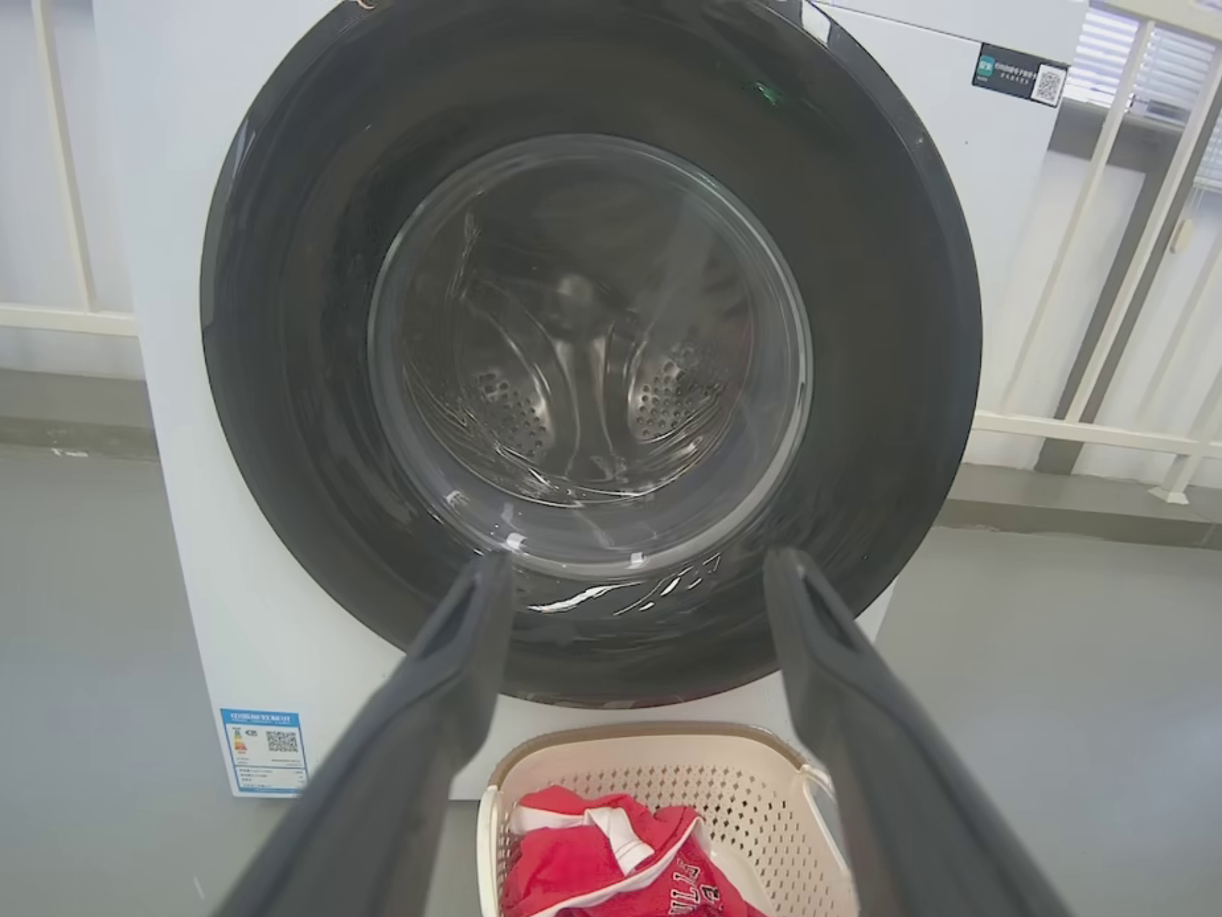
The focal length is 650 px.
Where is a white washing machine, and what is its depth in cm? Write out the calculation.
Pixel: (570, 249)
Endpoints: (151, 398), (974, 398)
Size in pixels = 974 − 151 = 823 px
Physical size ≈ 57.0 cm
Depth = focal length × physical size ÷ size in pixels = 650 × 57.0 ÷ 823 = 45.0 cm
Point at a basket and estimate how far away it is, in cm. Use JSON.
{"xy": [724, 769], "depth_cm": 65.8}
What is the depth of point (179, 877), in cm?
58.3
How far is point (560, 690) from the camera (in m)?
0.533
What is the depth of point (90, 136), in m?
1.135
